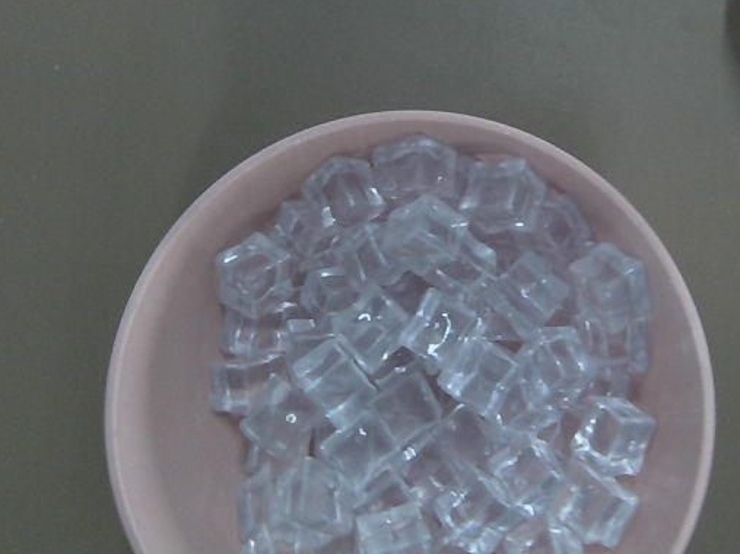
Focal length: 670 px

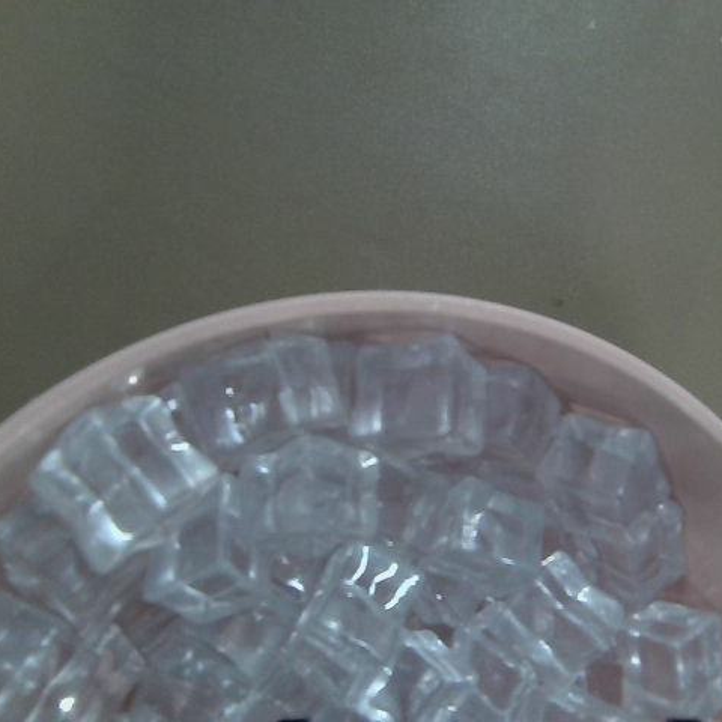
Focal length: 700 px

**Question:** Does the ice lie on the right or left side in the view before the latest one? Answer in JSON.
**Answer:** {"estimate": "left"}

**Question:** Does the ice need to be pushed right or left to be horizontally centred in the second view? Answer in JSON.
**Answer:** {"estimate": "right"}

